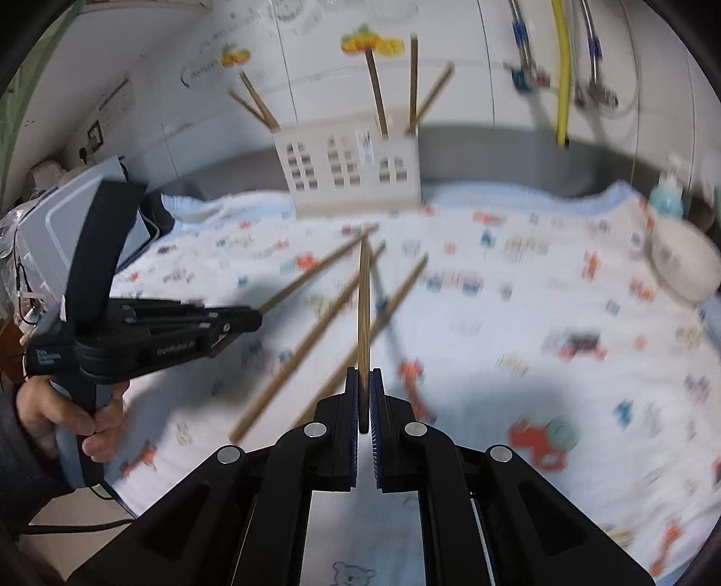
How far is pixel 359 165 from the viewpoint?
326mm

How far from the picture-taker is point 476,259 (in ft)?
0.842

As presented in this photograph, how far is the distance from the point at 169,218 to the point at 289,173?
423 mm

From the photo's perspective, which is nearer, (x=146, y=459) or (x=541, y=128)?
(x=146, y=459)

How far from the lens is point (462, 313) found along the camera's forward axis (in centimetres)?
20.7

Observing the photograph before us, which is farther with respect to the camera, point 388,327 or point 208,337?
point 388,327

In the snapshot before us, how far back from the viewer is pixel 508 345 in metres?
0.176

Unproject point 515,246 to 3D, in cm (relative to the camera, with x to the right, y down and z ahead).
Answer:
(17.1, -6.6, 26.5)

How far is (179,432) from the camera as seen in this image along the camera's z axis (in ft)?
0.523

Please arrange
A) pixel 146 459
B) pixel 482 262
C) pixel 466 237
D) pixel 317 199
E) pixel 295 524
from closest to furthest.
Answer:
pixel 295 524 < pixel 146 459 < pixel 482 262 < pixel 466 237 < pixel 317 199

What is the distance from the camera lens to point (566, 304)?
0.191 metres

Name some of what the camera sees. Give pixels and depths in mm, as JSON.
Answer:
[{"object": "white holder", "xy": [352, 173], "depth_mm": 336}]

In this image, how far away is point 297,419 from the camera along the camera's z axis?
0.162m

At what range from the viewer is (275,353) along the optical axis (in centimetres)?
20.6

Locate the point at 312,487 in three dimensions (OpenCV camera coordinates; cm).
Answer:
(-1.3, 5.0, 6.5)

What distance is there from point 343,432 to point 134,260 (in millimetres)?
624

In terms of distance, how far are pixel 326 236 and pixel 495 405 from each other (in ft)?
0.894

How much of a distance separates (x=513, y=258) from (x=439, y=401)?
0.178 m
